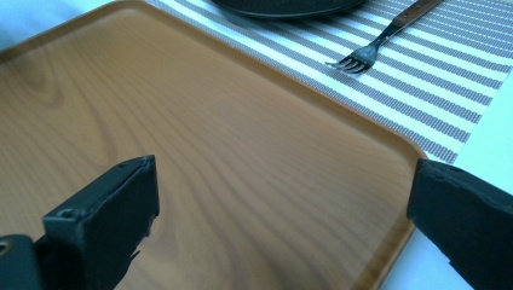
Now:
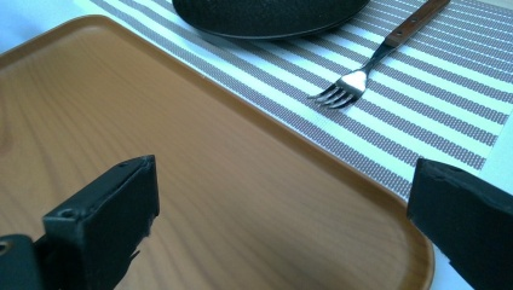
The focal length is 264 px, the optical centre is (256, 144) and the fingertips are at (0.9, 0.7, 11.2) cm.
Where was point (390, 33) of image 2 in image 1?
[397, 15]
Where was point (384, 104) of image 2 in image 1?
[392, 73]
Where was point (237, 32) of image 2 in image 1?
[261, 11]
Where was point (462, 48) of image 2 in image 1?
[462, 30]
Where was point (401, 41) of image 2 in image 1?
[407, 22]
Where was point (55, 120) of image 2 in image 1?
[100, 83]
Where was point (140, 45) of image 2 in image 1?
[174, 24]
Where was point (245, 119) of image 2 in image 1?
[269, 81]
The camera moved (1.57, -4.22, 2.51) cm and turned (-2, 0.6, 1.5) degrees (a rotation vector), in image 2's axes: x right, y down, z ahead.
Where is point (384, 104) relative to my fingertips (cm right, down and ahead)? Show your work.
In image 1: (392, 73)
Lens distortion: small
Corrected for the turn = (392, 73) rotated by (2, -0.6, -1.5) degrees = (388, 60)
Parallax in y = 60 - 104 = -44 px
Pixels from centre = 60 - 144 = -84 px
Depth = (focal length * move down - pixels from centre * move ahead) / parallax = (264 * (-4.22) - (-84) * 2.51) / (-44) = (-1114.08 - (-210.84)) / (-44) = -903.24 / (-44) = 20.5 cm
Right of the camera = (x - centre x) * depth / focal length = (384 - 256) * 20.5 / 264 = 9.9 cm
Down from the camera = (y - centre y) * depth / focal length = (104 - 144) * 20.5 / 264 = -3.1 cm
Offset = (right, down, depth) - fingertips = (9.9, -3.1, 20.5) - (0.9, 0.7, 11.2) = (9.0, -3.8, 9.3) cm
Between the fingers? no
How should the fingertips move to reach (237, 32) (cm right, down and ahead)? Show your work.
In image 1: (261, 11)
Lens distortion: small
Corrected for the turn = (261, 11) rotated by (2, -0.6, -1.5) degrees = (255, -1)
Parallax in y = -1 - 32 = -33 px
Pixels from centre = -1 - 144 = -145 px
Depth = (focal length * move down - pixels from centre * move ahead) / parallax = (264 * (-4.22) - (-145) * 2.51) / (-33) = (-1114.08 - (-363.95)) / (-33) = -750.13 / (-33) = 22.7 cm
Right of the camera = (x - centre x) * depth / focal length = (237 - 256) * 22.7 / 264 = -1.6 cm
Down from the camera = (y - centre y) * depth / focal length = (32 - 144) * 22.7 / 264 = -9.6 cm
Offset = (right, down, depth) - fingertips = (-1.6, -9.6, 22.7) - (0.9, 0.7, 11.2) = (-2.5, -10.3, 11.5) cm
Between the fingers? no
